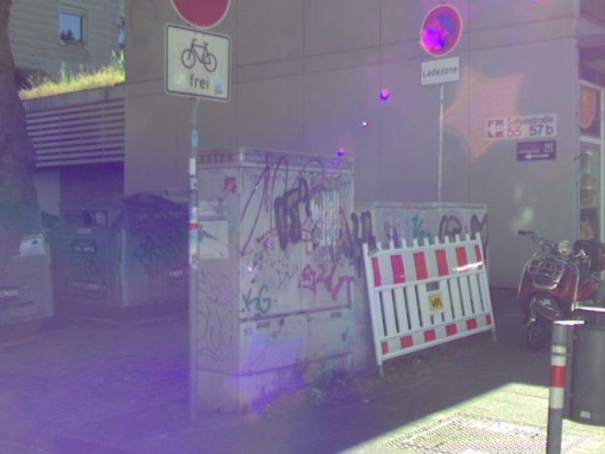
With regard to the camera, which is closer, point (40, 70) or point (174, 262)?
point (174, 262)

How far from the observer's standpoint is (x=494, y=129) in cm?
1320

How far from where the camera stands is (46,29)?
93.9ft

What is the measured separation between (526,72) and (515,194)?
70.0 inches

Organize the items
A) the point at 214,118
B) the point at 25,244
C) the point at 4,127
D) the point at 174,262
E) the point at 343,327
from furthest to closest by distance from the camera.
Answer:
the point at 214,118 → the point at 4,127 → the point at 174,262 → the point at 25,244 → the point at 343,327

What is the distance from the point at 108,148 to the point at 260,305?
45.2 feet

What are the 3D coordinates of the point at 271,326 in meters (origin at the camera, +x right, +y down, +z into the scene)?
(-0.22, 0.70, 6.28)

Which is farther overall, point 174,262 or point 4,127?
point 4,127

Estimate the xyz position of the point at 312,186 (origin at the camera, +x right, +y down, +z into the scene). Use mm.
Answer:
(81, -303, 6679)

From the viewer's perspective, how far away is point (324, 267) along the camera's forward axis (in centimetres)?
680

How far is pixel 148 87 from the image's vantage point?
59.4ft

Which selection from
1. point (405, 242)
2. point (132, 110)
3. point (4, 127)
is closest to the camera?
point (405, 242)

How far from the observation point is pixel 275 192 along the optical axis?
6.28 meters

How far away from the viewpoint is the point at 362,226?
23.9 ft

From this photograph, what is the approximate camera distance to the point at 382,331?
7217 millimetres

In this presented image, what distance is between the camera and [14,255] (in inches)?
369

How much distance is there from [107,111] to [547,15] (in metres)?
10.5

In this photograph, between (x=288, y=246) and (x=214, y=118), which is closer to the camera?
(x=288, y=246)

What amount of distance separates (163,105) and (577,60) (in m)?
8.69

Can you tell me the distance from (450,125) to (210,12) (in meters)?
8.52

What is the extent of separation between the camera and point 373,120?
14.6m

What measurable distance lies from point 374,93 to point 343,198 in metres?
7.93

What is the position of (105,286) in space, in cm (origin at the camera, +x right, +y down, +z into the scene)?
(-246, 72, 1072)
